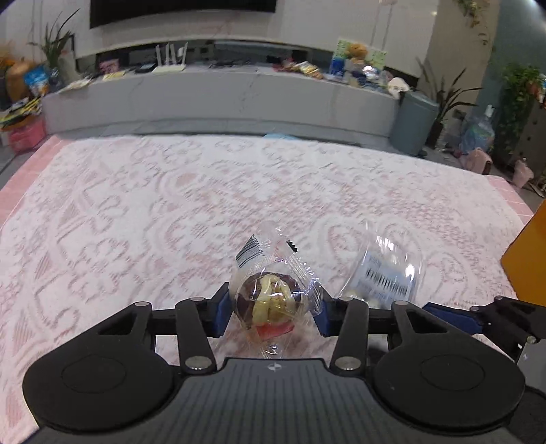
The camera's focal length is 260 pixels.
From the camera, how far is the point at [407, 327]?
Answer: Its depth is about 75 mm.
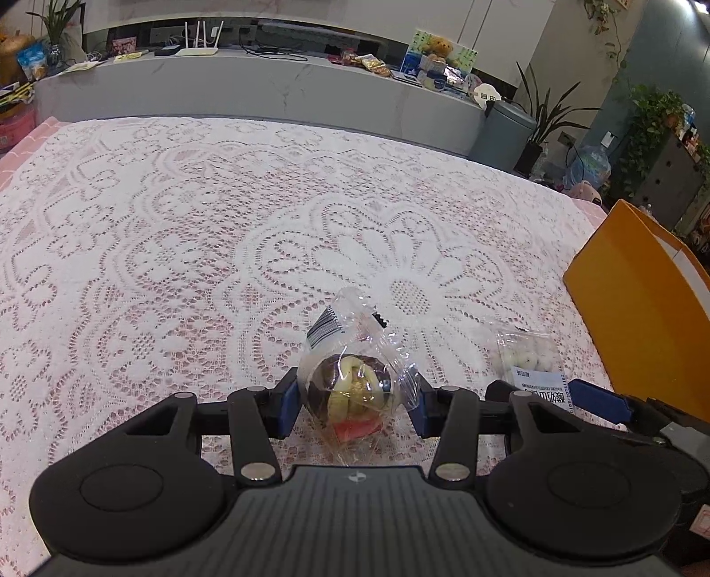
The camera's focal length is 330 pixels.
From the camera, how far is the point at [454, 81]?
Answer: Its depth is about 1406 mm.
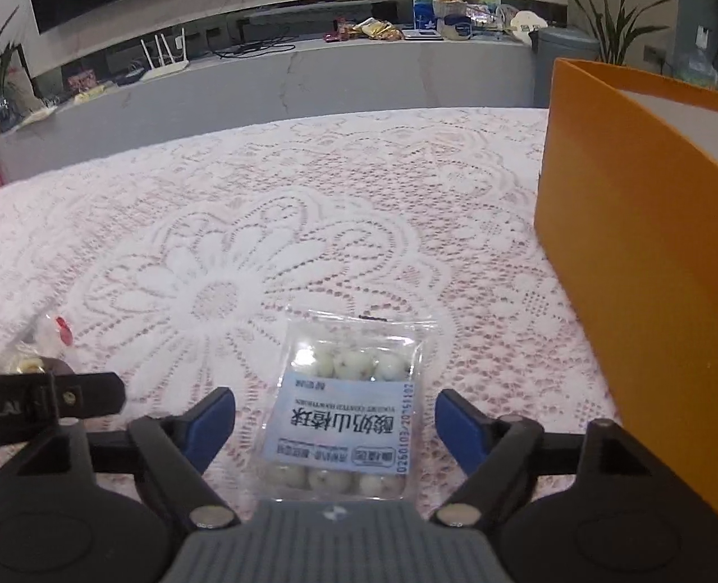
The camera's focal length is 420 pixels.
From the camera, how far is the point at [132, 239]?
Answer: Its depth is about 290 mm.
